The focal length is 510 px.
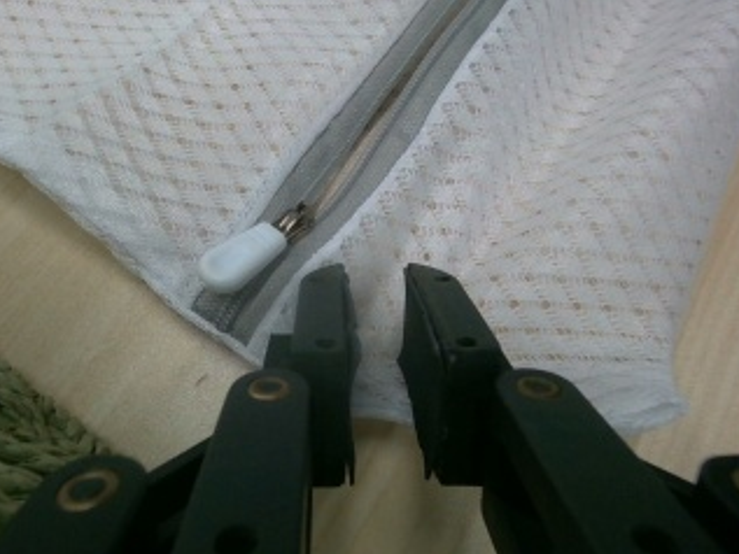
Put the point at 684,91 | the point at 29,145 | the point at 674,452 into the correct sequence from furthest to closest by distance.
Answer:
the point at 684,91
the point at 29,145
the point at 674,452

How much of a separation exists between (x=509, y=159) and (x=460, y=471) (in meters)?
0.09

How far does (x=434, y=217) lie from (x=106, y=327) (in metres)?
0.08

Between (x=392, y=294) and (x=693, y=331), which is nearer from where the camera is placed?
(x=392, y=294)

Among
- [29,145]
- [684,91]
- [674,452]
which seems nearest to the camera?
[674,452]

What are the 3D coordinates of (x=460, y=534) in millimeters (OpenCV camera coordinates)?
(18, 53, 106)

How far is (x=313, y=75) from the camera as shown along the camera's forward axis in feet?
0.46

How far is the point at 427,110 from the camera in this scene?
0.13 metres

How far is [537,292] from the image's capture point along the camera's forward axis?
0.11 meters

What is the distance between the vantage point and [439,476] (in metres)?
0.08

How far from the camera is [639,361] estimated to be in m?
0.11

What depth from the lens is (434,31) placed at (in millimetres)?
153

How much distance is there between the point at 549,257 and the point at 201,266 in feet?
0.25

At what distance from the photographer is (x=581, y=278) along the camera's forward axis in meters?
0.11

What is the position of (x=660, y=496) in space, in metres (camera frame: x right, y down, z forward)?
(0.029, 0.022, 0.053)

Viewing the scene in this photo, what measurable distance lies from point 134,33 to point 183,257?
8.2 centimetres

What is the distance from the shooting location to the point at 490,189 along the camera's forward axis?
0.13m

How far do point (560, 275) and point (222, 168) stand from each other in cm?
8.2

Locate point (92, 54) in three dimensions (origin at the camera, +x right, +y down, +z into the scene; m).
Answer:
(-0.080, -0.064, 0.138)

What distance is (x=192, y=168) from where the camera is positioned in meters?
0.12

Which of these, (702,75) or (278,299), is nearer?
(278,299)

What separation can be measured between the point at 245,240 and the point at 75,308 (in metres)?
0.04

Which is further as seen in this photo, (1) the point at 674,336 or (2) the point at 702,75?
(2) the point at 702,75
